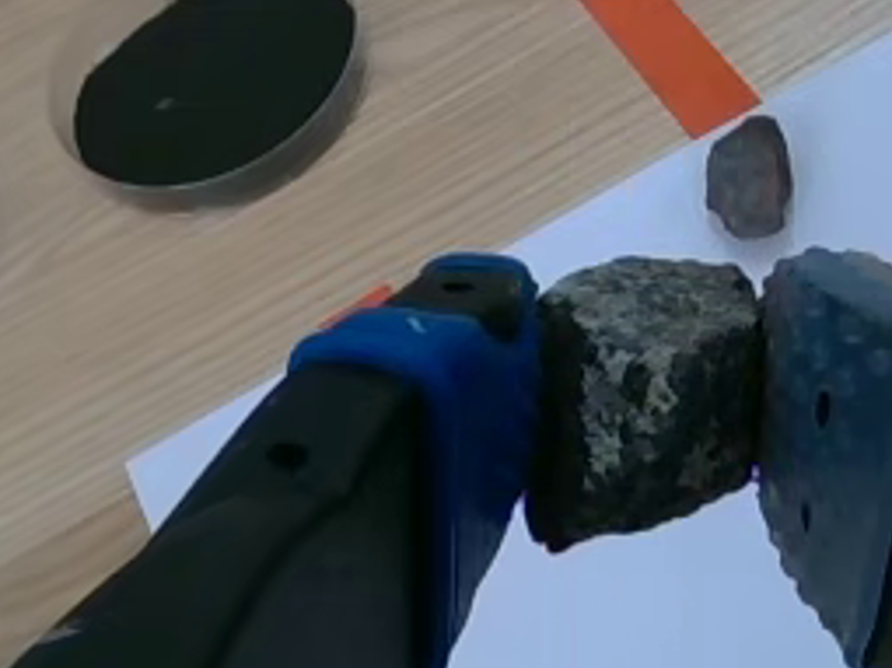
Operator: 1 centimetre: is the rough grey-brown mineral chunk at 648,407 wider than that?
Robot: Yes
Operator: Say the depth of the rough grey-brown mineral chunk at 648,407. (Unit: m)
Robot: 0.139
